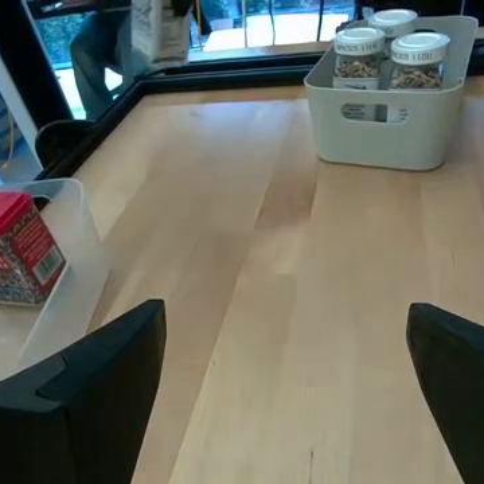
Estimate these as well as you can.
Q1. Need the vertical delta between the gripper's pointing axis and the jar at (359, 42) in tool coordinates.
A) up 94mm
B) down 94mm
A1. A)

Q2. Looking at this frame, how far are the fingertips from the grey bin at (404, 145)?
A) 231mm
B) 333mm
A2. B)

Q3. Looking at the image, how far left or right of the fingertips is the jar at (359, 42)?
A) left 96mm
B) right 96mm
A3. B)

Q4. Project the fingertip-to-jar at (359, 42) vector onto the approach axis: how long is it?
A) 321mm
B) 191mm
A4. A)

Q5. What's the sideways correction so the jaws line up with the cap at (418, 49)?
A) right 132mm
B) left 132mm
A5. A)

Q6. How far is the cap at (418, 49) in front of your fingers, counting only the direction they point?
A) 135mm
B) 277mm
A6. B)

